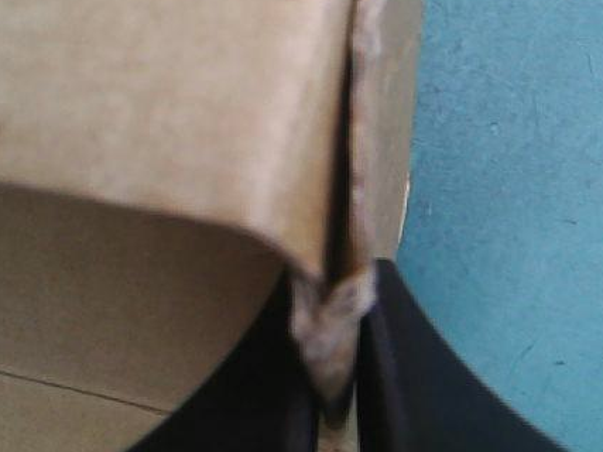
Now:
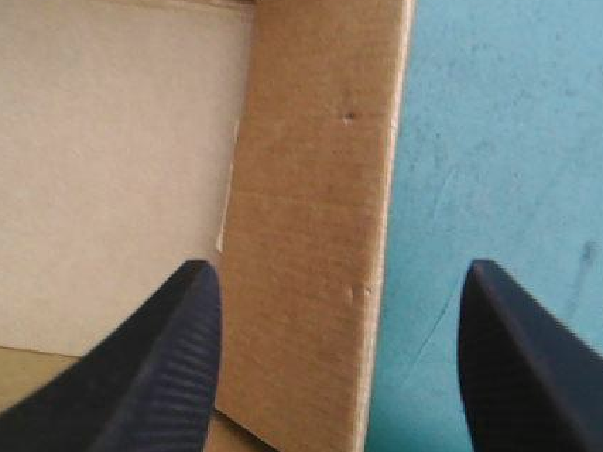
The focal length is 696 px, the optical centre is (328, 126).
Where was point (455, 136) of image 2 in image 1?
out of view
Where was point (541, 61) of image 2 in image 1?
out of view
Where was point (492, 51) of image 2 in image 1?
out of view
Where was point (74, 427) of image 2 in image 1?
on the gripper
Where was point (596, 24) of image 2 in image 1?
out of view
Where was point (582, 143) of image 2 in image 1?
out of view
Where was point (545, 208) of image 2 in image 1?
out of view
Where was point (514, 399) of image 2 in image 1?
on the gripper
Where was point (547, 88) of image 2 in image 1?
out of view
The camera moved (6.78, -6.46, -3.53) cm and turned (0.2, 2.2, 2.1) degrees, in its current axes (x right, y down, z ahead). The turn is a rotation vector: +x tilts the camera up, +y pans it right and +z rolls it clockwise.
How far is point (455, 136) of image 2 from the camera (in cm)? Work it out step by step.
Match in image 1: out of view, so can't triangulate
Depth by eye ≈ 33.3 cm
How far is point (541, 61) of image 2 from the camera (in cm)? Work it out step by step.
Match in image 1: out of view, so can't triangulate
Depth by eye ≈ 33.7 cm
